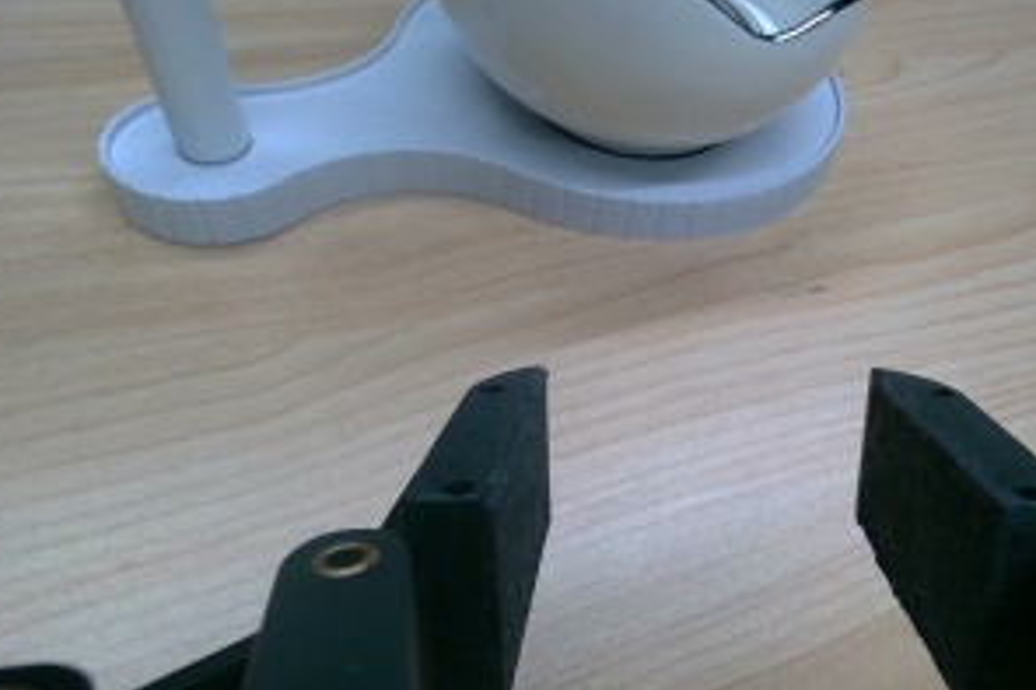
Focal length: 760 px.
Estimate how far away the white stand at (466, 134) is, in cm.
23.8
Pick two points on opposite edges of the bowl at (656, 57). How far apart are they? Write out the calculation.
True size ≈ 10.4 cm
Edges: (474, 59), (838, 59)
Size in the image = 838 - 474 = 364 px
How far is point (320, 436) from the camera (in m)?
0.184
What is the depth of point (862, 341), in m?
0.232
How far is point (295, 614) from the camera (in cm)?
6.1
